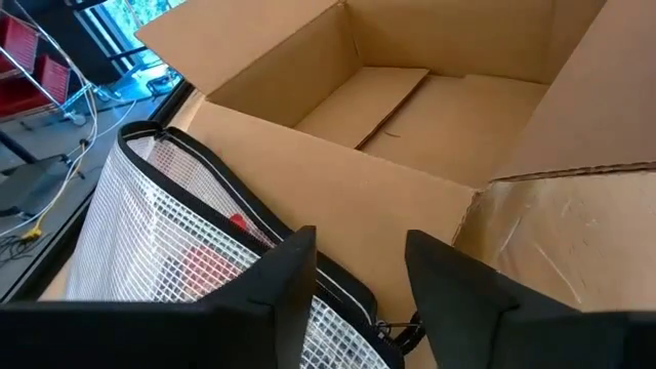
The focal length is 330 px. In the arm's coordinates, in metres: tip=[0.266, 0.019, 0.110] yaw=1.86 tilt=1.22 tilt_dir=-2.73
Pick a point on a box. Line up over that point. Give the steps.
Box: pixel (381, 108)
Going straight down, the gripper lands at: (391, 314)
Error right in the picture: about 0.014 m (as if seen from straight overhead; perspective puts the point's pixel left of the landing spot)
Error up in the picture: about 0.259 m
Picture right, in the arm's axes = (cos(yaw), sin(yaw)) = (cos(1.86), sin(1.86)) = (-0.285, 0.958)
Picture up, in the arm's axes = (-sin(yaw), cos(yaw)) = (-0.958, -0.285)
Move = error right * picture right + error up * picture up = 0.014 * (-0.285, 0.958) + 0.259 * (-0.958, -0.285) = (-0.252, -0.060) m
Target = tip + move = (0.266, 0.019) + (-0.252, -0.060) = (0.014, -0.041) m
Distance to move = sqrt((-0.252)^2 + (-0.060)^2) = 0.259 m
Lined up already (within 0.02 m)? 0.259 >= 0.02, so no
